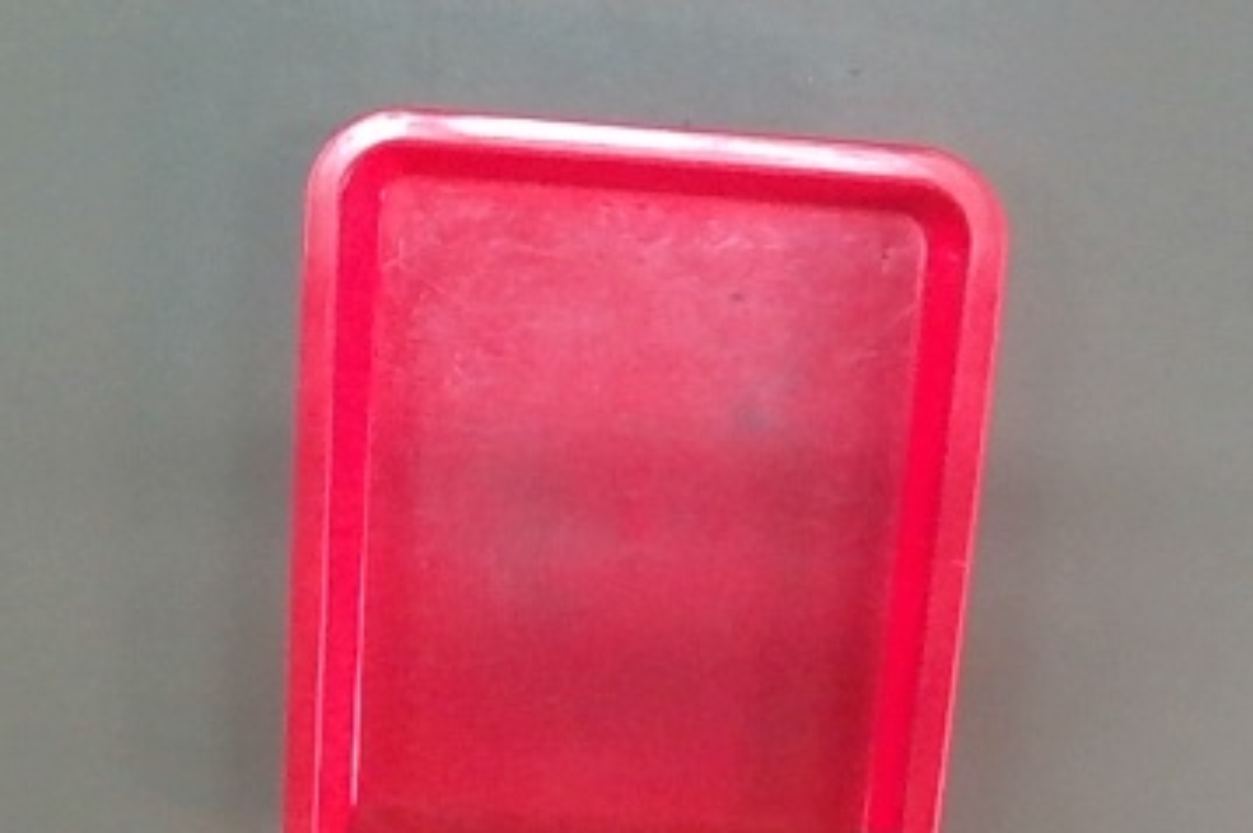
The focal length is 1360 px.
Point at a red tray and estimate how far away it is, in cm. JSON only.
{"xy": [642, 390], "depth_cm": 54.6}
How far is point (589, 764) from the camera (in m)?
0.571
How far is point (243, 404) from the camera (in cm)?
55.2
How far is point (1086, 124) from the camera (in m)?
0.528
